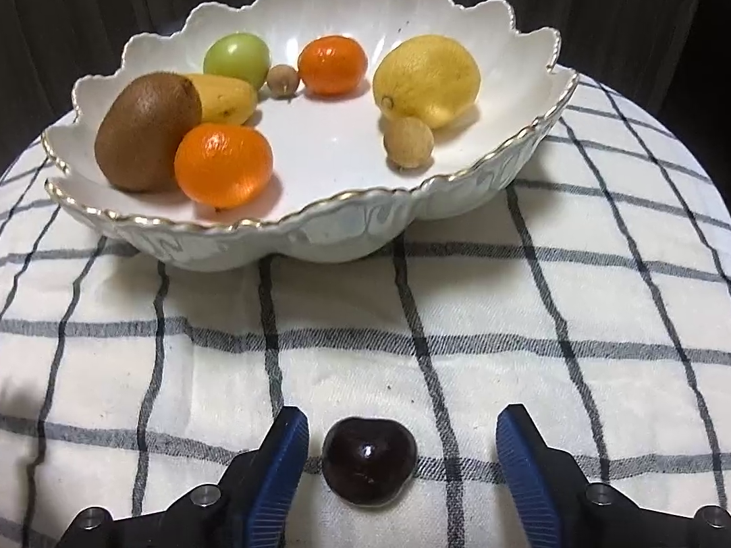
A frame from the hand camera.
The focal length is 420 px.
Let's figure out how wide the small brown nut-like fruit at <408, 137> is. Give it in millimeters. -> 25
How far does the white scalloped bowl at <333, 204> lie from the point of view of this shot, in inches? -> 4.1
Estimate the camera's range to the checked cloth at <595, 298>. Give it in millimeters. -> 175
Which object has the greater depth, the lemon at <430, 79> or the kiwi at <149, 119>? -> lemon
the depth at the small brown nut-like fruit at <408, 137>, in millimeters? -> 192
